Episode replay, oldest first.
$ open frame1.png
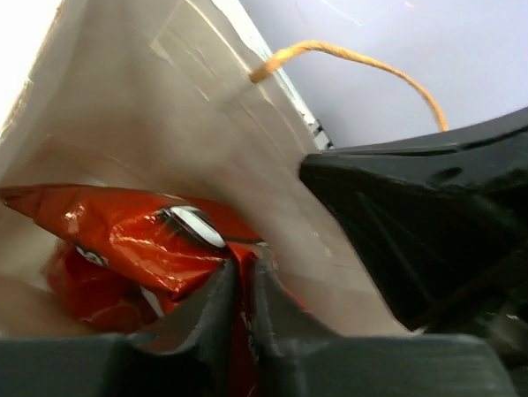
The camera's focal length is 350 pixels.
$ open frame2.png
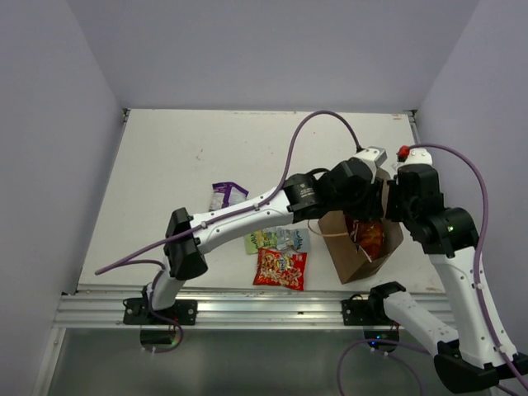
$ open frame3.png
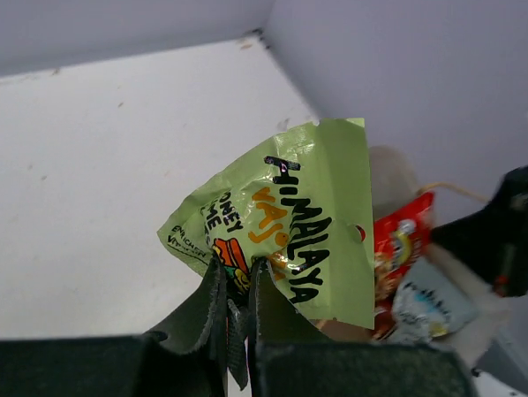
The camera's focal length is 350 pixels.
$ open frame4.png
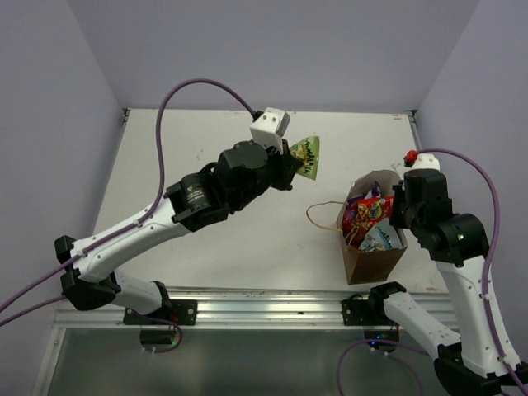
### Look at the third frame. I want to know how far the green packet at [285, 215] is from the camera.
Depth: 13.5 centimetres.

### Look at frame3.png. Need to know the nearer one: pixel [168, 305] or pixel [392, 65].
Closer: pixel [168, 305]

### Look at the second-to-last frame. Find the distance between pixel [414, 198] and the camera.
I'd say 35.7 centimetres.

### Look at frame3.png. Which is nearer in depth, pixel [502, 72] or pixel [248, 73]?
I'd say pixel [502, 72].

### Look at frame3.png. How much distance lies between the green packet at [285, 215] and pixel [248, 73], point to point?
I get 69.0 centimetres.

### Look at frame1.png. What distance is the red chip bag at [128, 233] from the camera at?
Approximately 12.9 centimetres.

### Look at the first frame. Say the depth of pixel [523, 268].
Approximately 7.4 centimetres.

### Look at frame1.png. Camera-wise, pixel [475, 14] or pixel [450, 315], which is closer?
Should be pixel [450, 315].

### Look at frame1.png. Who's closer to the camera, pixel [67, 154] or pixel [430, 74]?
It's pixel [67, 154].

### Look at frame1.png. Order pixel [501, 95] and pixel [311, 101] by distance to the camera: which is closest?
The closer one is pixel [501, 95].

